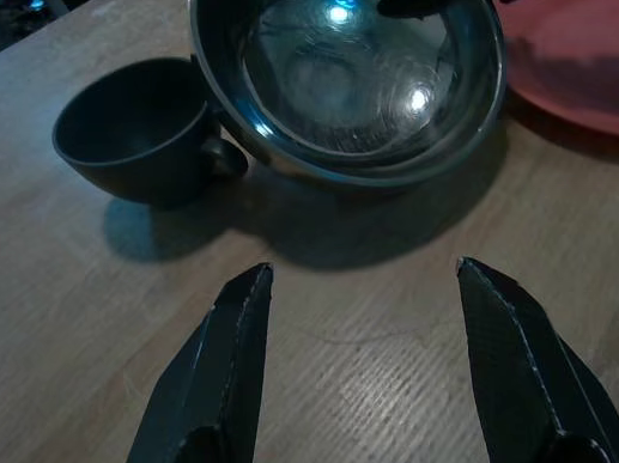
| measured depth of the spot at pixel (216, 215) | 0.300 m. |
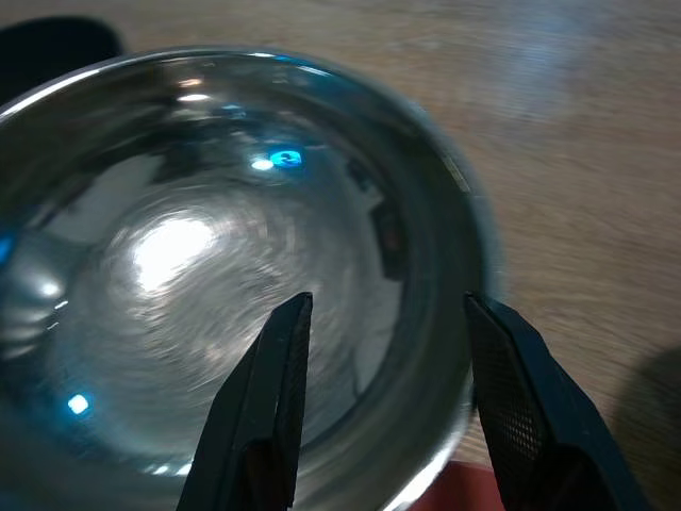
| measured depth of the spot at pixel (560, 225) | 0.195 m. |
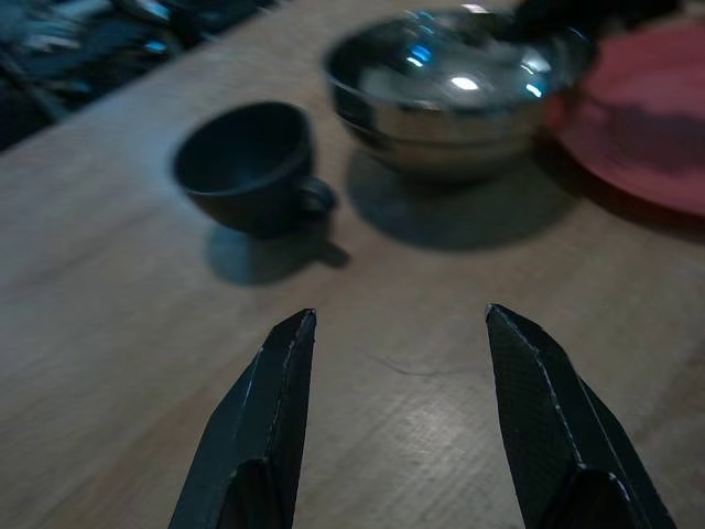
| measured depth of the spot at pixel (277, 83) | 0.461 m. |
